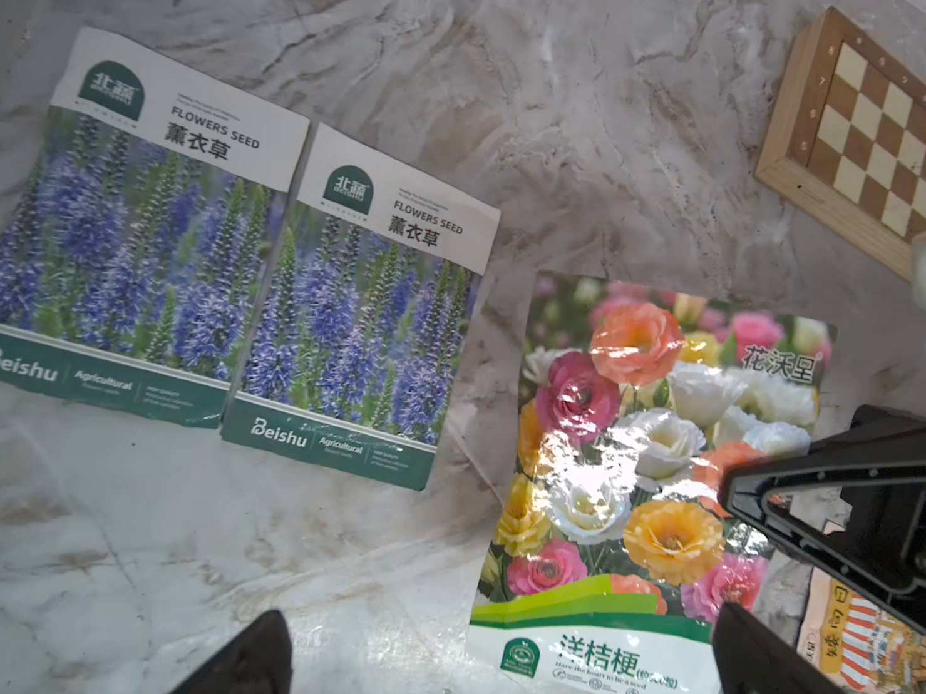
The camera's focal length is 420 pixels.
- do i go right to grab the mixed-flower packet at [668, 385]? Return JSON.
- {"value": true}
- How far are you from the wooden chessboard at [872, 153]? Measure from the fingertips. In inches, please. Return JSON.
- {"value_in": 16.8}
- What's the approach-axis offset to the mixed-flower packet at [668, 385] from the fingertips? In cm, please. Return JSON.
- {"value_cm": 8.4}
